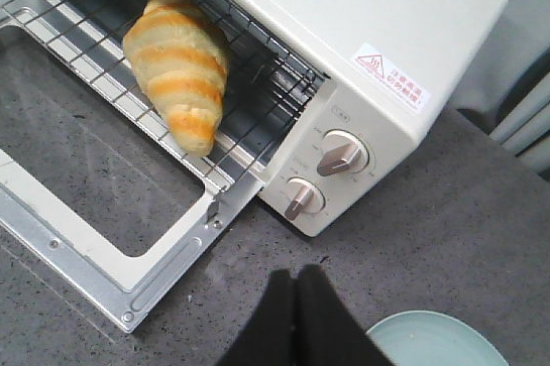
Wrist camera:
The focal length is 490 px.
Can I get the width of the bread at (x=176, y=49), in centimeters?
About 7.6 centimeters.
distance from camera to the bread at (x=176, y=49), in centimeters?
About 37.3 centimeters.
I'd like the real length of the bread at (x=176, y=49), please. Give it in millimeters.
About 107 millimeters.
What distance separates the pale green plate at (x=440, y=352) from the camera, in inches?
About 18.2 inches.
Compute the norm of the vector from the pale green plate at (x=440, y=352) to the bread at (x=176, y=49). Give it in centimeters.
About 35.5 centimeters.
